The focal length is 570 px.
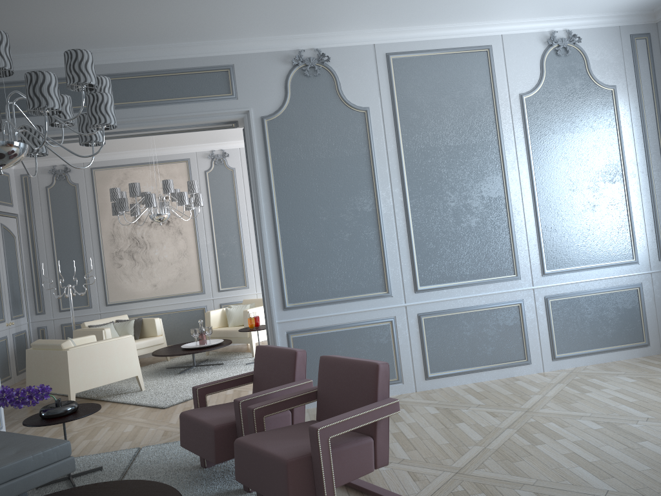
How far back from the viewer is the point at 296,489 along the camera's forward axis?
2225 millimetres

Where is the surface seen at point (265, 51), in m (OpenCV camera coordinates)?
(-0.48, -1.39, 4.26)

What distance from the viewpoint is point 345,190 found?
430 cm

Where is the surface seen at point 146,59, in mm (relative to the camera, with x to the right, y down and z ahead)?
(-1336, -1292, 4150)

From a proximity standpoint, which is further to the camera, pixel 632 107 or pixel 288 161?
pixel 632 107

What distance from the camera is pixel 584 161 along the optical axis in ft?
14.9

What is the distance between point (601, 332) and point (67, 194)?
6500 millimetres

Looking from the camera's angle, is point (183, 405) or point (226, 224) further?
point (226, 224)

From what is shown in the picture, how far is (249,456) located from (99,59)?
3.06 metres

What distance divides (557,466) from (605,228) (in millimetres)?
2443

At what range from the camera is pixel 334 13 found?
391 cm

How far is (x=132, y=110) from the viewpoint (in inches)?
163

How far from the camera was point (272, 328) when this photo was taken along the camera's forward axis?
4.22m

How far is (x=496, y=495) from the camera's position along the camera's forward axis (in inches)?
98.3

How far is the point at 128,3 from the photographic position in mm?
3409

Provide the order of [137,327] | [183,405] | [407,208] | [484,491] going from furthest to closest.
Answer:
1. [137,327]
2. [183,405]
3. [407,208]
4. [484,491]

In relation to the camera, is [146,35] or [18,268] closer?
[146,35]

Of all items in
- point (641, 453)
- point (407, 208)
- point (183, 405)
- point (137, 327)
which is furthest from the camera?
point (137, 327)

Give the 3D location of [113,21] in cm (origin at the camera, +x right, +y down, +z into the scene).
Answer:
(-137, -137, 363)

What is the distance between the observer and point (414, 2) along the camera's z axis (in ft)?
12.7

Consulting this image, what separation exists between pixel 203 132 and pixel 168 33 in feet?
10.3

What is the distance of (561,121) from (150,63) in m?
3.18

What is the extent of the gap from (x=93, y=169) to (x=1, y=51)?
5909 millimetres
